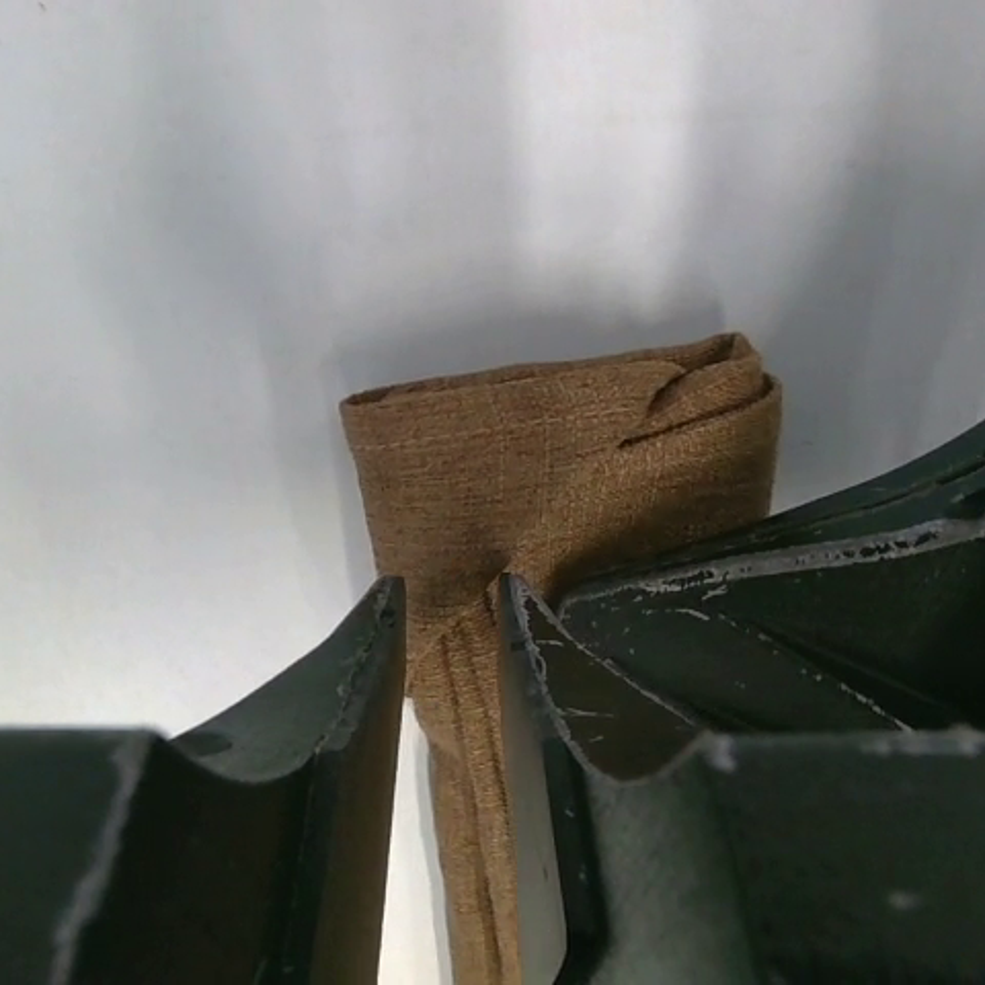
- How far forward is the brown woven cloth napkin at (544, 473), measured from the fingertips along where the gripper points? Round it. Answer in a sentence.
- Depth-wise, along the approach, the brown woven cloth napkin lies in front of the fingers by 0.02 m.
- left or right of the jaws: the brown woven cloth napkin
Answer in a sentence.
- To line up with the brown woven cloth napkin, the gripper must shift right.
